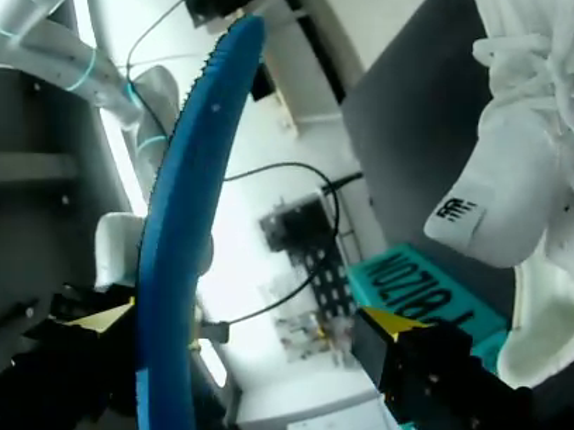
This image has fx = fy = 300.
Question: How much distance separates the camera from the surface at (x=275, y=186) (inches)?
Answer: Around 121.7 in.

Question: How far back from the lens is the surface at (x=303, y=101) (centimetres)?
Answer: Around 300.9 cm.

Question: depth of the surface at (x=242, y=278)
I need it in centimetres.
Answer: Around 328.7 cm.

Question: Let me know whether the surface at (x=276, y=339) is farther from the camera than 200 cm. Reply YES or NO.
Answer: YES.

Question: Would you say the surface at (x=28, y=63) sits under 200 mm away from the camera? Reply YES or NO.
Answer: NO.

